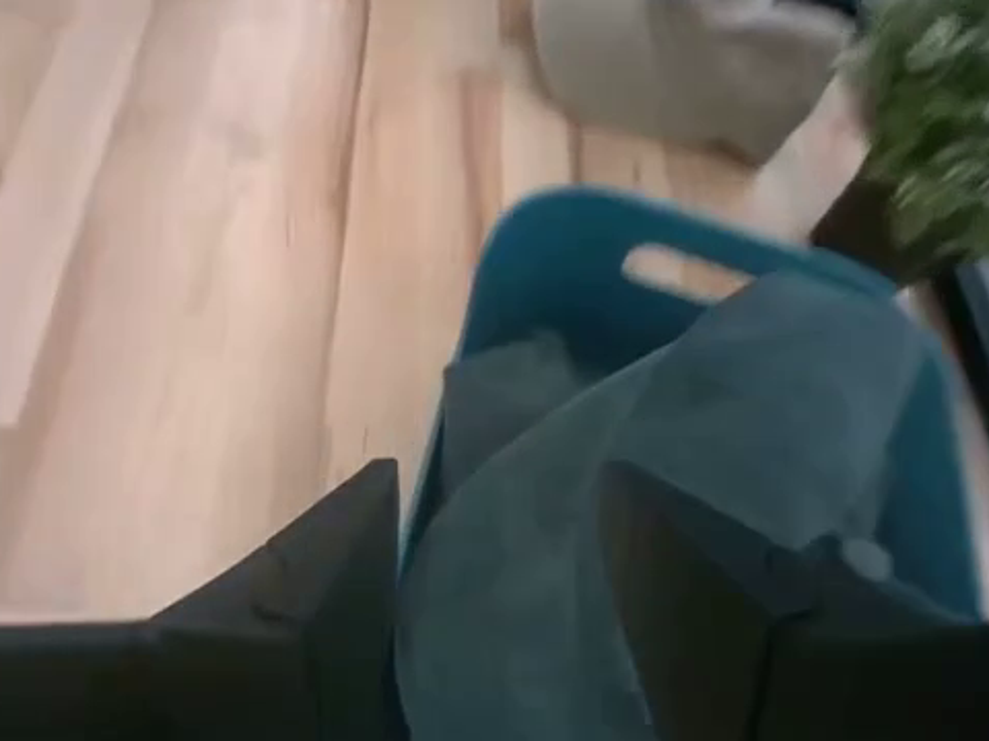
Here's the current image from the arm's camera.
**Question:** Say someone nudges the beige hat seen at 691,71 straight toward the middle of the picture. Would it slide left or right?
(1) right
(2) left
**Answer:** 2

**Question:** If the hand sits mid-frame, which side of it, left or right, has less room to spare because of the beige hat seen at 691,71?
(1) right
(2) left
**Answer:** 1

